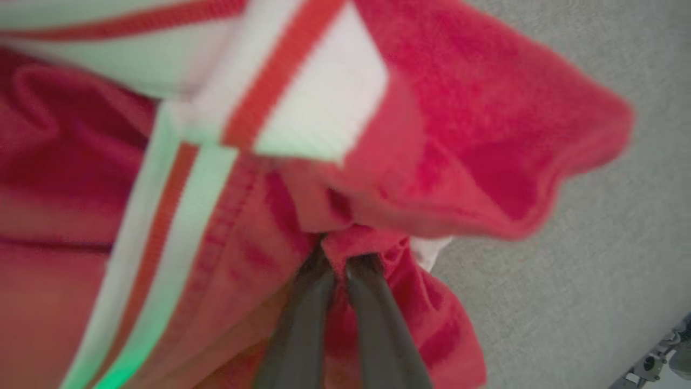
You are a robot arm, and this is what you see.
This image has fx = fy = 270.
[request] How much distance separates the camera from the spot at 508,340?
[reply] 13.5 cm
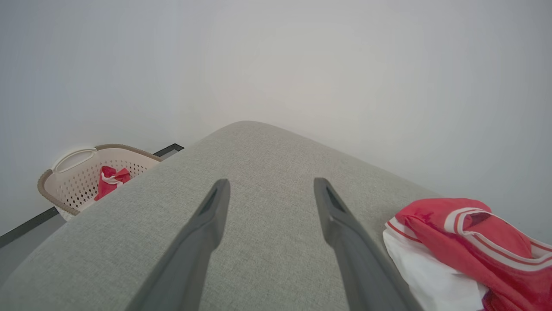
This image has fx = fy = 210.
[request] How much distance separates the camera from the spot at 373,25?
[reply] 47.5 cm
